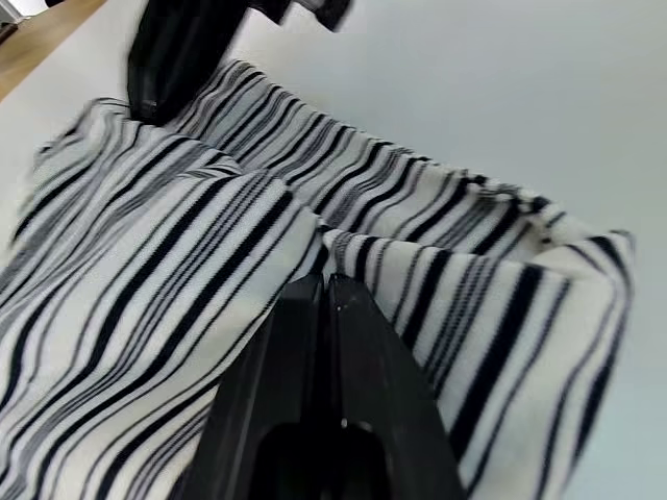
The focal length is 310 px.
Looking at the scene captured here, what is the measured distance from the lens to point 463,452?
68mm

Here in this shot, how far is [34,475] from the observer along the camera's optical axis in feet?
0.283

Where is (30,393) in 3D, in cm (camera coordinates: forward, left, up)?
(10.1, 9.9, -3.9)

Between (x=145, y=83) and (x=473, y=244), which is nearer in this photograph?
(x=473, y=244)

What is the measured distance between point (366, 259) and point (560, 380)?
0.055 metres

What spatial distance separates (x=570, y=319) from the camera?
0.074 meters

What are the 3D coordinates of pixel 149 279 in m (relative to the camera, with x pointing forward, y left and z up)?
(0.110, 0.065, -0.003)

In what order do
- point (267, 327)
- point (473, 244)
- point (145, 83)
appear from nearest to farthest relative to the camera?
point (267, 327) < point (473, 244) < point (145, 83)

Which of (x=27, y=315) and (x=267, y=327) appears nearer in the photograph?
(x=267, y=327)

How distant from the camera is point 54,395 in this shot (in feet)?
0.324

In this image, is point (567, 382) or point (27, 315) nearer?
point (567, 382)

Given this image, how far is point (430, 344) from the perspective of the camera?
0.081 meters

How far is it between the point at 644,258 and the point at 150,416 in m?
0.138

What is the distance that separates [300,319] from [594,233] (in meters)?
0.082

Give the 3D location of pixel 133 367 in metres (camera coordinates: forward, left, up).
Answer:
(0.098, 0.063, -0.030)

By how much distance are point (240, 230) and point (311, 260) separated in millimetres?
29

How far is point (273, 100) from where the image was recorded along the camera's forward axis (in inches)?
6.78

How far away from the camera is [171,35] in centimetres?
12.9

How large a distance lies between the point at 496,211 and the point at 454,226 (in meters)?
0.013

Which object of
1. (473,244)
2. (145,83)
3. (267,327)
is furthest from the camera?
(145,83)

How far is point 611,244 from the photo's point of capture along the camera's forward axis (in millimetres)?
83

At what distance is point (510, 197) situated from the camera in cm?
10.2

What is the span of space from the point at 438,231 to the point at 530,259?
0.093ft
